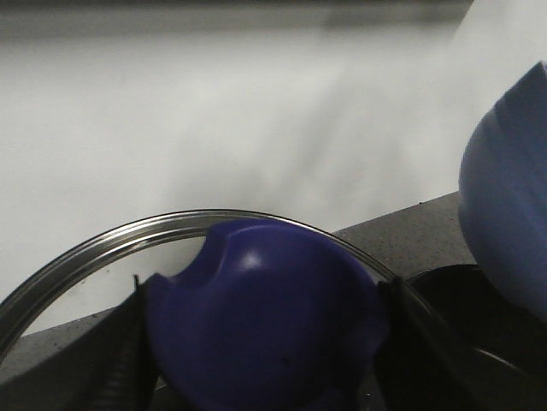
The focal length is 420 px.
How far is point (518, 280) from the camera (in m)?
0.18
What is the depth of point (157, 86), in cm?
31.5
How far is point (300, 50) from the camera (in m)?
0.36
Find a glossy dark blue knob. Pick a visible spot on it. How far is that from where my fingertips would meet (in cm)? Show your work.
Where the fingertips would meet: pixel (272, 308), depth ~ 11.6 cm
Glossy dark blue knob: pixel (272, 323), depth ~ 10.8 cm
Ahead = object depth - fingertip depth = 10.8 - 11.6 = -0.8 cm
Right of the fingertips ~ 0.0 cm
Down from the fingertips ~ 0.1 cm
Distance = sqrt(ahead**2 + right**2 + down**2) = sqrt((-0.8)**2 + 0.0**2 + 0.1**2) = 0.8 cm
